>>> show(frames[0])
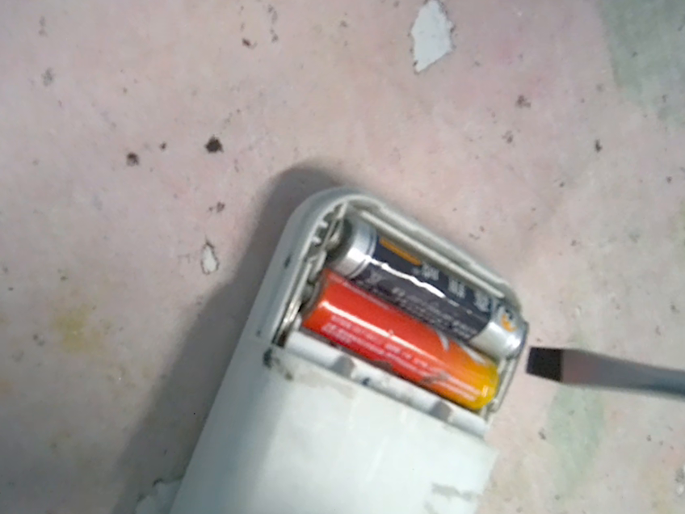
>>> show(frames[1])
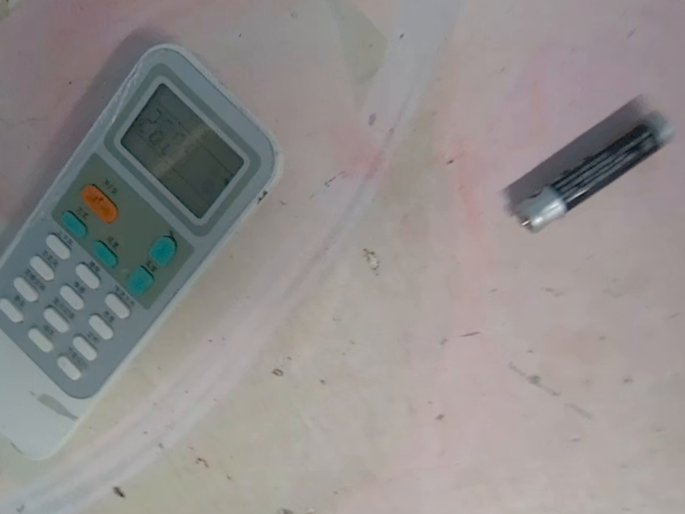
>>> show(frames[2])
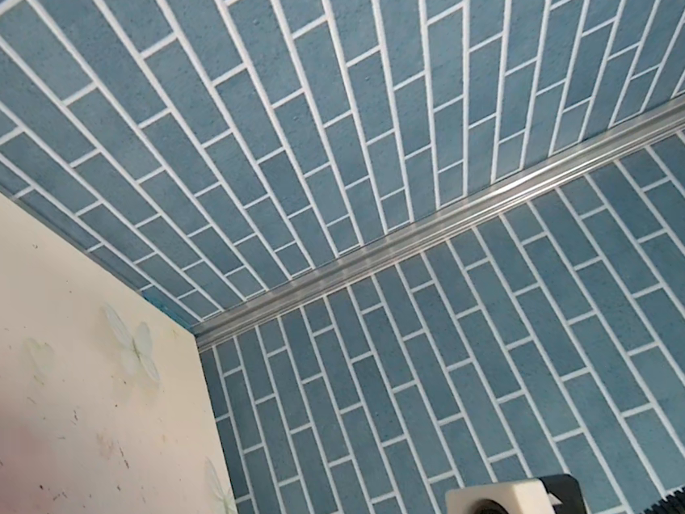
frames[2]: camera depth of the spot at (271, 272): 84 cm
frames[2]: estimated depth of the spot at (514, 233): 87 cm
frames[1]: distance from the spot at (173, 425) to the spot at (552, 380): 13 cm
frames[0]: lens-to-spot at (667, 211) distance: 15 cm
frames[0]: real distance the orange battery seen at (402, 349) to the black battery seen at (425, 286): 1 cm
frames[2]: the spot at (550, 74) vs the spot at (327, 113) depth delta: 10 cm
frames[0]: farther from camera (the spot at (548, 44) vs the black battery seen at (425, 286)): the spot at (548, 44)
